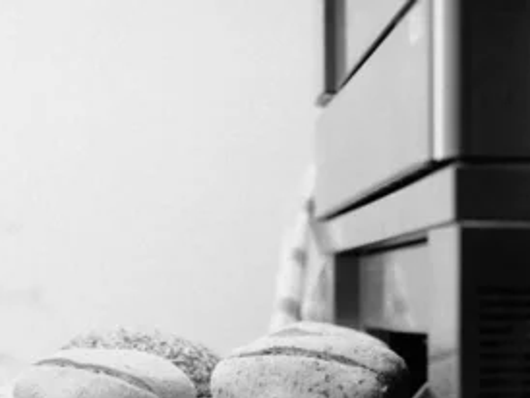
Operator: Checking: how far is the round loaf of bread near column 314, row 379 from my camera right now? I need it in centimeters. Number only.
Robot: 222.7
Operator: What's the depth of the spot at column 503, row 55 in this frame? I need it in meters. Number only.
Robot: 1.973
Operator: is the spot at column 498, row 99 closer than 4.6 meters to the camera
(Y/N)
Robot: Y
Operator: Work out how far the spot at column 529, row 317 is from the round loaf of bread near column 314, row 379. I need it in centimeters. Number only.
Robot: 34.1
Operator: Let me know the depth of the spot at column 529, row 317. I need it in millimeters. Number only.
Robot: 1960
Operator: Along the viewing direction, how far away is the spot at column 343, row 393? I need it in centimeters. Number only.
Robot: 219.8
